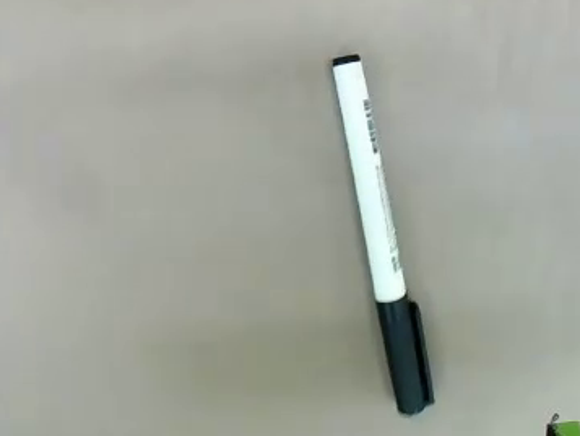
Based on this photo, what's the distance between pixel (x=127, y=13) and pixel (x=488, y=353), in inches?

Measured in 3D, the distance from pixel (x=127, y=13) to pixel (x=488, y=353) is 7.6in.

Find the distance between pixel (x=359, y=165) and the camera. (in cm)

Pixel (x=359, y=165) lies at roughly 20.7cm from the camera.

